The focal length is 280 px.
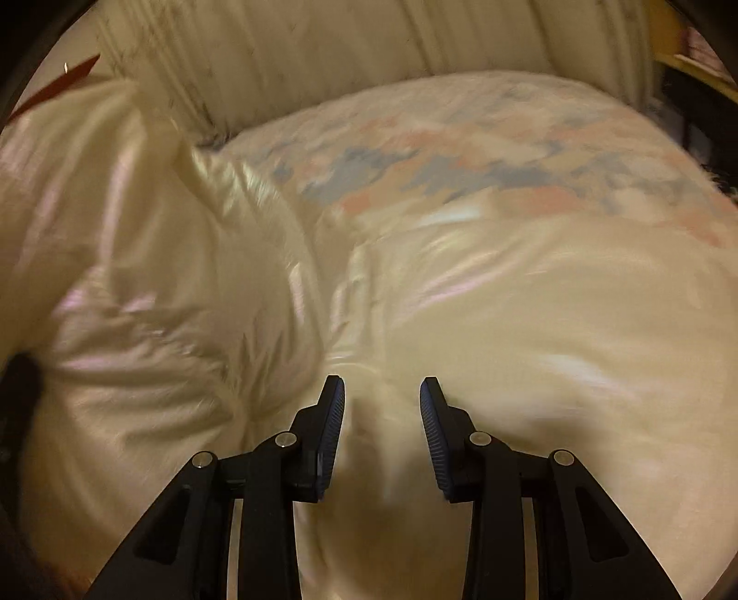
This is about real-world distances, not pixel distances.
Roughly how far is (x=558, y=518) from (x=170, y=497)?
9.8cm

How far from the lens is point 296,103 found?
1081 millimetres

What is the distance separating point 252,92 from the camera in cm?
101.4

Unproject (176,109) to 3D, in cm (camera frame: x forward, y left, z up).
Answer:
(100.1, 115.5, 117.1)

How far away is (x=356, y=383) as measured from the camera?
0.188 metres

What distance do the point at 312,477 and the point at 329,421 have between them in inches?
1.00

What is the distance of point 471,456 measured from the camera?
71mm

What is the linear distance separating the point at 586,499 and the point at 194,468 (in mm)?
107

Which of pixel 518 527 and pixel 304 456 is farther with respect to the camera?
pixel 304 456

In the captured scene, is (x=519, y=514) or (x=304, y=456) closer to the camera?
(x=519, y=514)

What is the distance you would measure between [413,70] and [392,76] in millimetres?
98

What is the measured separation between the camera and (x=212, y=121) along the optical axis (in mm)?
1120

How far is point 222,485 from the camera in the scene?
0.198 feet

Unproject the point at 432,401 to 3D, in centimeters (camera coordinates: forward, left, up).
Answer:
(10.1, -2.1, -3.3)

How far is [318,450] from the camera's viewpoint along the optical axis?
0.076 meters

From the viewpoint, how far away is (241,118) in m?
1.133
